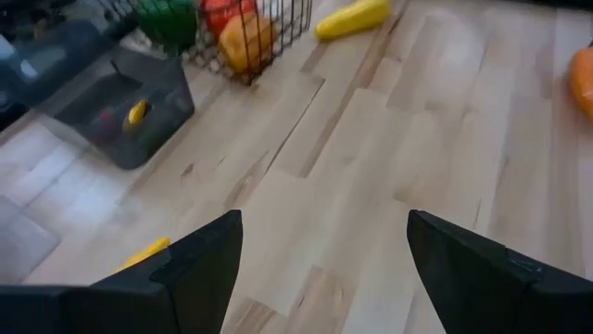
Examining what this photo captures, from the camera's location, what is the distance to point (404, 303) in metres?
0.245

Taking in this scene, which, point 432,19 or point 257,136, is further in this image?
point 432,19

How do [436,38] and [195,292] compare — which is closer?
[195,292]

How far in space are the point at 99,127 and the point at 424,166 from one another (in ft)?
1.069

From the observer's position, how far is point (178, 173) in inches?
13.30

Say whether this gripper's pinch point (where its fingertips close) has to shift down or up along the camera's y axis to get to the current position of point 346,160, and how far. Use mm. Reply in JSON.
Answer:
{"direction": "up", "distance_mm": 29}

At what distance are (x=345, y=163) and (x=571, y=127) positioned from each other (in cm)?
25.6

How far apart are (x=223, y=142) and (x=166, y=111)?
0.074 m

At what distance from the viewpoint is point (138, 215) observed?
0.311 metres

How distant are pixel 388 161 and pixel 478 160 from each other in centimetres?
9.4

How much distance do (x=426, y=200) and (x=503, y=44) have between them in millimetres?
293

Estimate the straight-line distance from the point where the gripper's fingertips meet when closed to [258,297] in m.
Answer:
0.179

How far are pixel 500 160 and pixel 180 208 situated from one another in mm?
341

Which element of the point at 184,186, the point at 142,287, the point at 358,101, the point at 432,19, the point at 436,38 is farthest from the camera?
the point at 432,19

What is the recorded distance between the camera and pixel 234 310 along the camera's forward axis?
25.2 centimetres

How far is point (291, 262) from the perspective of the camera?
0.892ft

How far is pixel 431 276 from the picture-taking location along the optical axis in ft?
0.298

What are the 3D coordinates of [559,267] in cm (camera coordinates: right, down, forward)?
(22.0, 8.3, 25.1)

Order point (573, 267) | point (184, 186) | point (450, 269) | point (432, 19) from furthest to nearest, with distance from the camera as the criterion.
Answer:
point (432, 19) → point (184, 186) → point (573, 267) → point (450, 269)

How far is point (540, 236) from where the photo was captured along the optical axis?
0.267m

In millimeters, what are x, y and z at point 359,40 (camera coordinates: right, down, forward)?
(92, -195, 451)

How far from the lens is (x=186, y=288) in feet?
0.213

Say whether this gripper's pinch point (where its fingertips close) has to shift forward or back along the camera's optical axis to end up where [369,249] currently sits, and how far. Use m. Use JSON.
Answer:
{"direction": "forward", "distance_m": 0.163}

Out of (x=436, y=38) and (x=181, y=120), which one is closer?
(x=181, y=120)

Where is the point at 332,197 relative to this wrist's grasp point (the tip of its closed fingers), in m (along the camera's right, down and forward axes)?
(0.023, 0.009, 0.196)

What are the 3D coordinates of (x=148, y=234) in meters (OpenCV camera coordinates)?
(-0.150, 0.064, 0.298)

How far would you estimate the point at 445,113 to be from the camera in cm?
35.7
